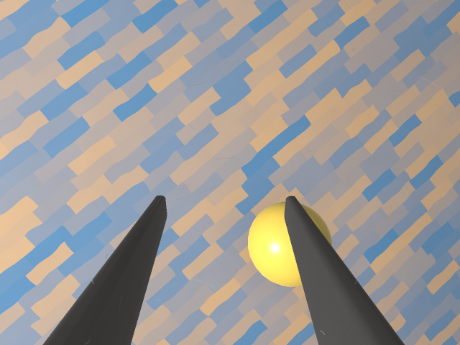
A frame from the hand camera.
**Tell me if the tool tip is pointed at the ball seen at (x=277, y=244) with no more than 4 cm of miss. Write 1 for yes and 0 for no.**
0

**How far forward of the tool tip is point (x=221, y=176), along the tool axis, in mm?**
About 100 mm.

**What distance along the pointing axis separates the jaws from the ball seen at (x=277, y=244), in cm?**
About 3.0 cm.

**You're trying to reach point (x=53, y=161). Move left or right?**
Left.

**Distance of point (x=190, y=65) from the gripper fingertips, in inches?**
About 6.0 in.

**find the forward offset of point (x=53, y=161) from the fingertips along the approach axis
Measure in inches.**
About 3.5 in.

